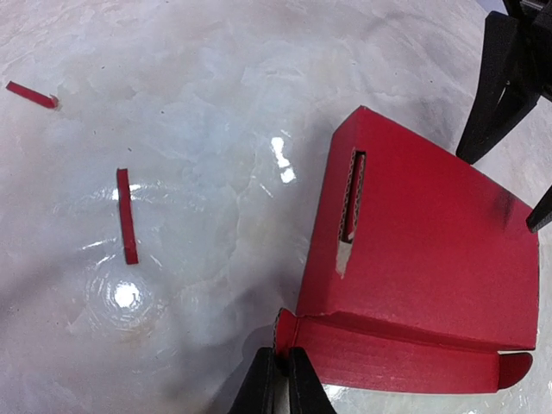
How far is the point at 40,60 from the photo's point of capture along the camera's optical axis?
0.108 m

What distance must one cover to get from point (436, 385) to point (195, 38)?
202 mm

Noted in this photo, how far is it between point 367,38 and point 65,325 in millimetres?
224

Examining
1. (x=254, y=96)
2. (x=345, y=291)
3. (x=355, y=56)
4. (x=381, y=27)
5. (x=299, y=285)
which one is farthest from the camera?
(x=381, y=27)

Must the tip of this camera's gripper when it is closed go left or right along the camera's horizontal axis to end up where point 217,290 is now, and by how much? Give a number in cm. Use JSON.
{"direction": "left", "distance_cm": 2.2}

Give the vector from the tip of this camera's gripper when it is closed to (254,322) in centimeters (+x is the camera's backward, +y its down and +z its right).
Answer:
(-0.7, -1.1, -0.9)

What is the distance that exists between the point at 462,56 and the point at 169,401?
317 mm

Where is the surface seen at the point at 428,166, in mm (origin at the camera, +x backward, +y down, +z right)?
(-110, -16, 60)

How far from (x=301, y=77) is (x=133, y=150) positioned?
8.9 centimetres

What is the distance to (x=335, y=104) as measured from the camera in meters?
0.144

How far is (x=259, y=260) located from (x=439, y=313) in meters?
0.068

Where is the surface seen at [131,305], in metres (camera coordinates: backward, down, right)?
(-0.091, 0.033, -0.049)

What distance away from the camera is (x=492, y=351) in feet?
0.369

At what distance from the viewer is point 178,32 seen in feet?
0.440

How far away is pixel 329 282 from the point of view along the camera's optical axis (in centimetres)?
8.7

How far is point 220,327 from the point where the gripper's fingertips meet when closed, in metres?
0.023

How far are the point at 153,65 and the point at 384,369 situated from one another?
165mm

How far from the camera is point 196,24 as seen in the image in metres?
0.139

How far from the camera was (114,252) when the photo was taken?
95mm

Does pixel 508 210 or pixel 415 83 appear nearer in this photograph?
pixel 508 210

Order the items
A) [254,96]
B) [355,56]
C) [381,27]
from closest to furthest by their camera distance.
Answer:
[254,96], [355,56], [381,27]

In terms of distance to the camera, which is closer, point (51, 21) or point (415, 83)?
point (51, 21)

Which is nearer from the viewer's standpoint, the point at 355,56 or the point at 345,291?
the point at 345,291

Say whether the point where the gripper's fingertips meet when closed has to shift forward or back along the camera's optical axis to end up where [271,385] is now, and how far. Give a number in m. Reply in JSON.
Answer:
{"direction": "back", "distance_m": 0.020}

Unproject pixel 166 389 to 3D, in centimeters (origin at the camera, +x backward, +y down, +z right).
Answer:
(-8.5, 6.1, -3.7)

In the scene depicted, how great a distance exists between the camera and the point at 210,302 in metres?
0.099

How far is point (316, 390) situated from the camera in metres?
0.067
